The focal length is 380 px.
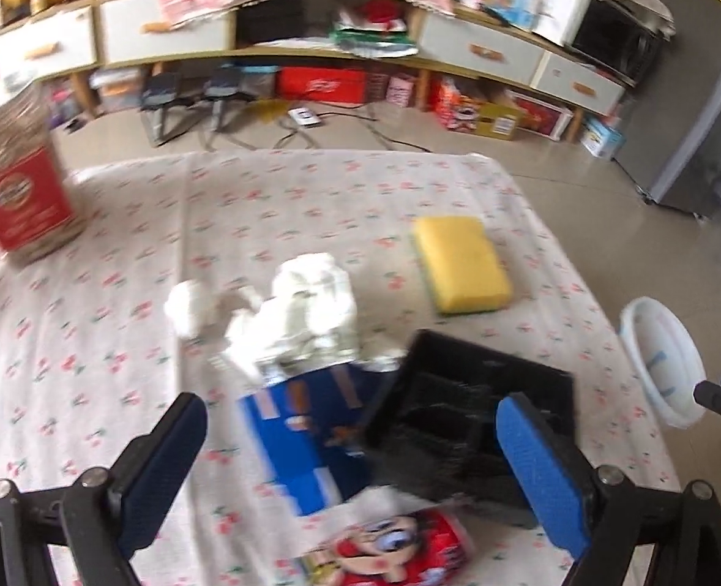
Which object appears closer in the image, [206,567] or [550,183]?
[206,567]

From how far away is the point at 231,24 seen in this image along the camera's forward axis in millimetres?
772

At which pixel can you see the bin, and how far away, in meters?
(662,356), 0.422 meters

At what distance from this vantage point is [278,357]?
9.12 inches

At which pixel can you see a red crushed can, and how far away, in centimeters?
(390, 570), 14.4 centimeters

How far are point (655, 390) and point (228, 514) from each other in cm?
41.2

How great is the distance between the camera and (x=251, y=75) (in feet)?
3.100

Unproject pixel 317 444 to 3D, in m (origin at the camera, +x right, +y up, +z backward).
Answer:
(-0.020, -0.072, -0.168)

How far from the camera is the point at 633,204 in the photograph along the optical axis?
1231mm

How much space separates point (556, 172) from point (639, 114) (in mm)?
664

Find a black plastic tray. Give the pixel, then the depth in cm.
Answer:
[463, 424], 19.3 cm

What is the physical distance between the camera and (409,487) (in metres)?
0.174

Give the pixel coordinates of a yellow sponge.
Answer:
[460, 262]

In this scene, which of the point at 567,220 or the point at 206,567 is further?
the point at 567,220

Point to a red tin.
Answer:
[22, 204]

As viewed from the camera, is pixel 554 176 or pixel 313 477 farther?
pixel 554 176

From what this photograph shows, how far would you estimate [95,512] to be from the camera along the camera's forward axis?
0.052m

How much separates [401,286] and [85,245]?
0.901 ft

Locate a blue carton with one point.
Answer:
(304, 436)

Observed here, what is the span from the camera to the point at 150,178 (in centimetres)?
31.3

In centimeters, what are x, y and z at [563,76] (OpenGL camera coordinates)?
(74.9, 79.2, -106.8)

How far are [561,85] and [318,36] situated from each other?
0.888 meters

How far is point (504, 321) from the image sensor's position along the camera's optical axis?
0.304 metres
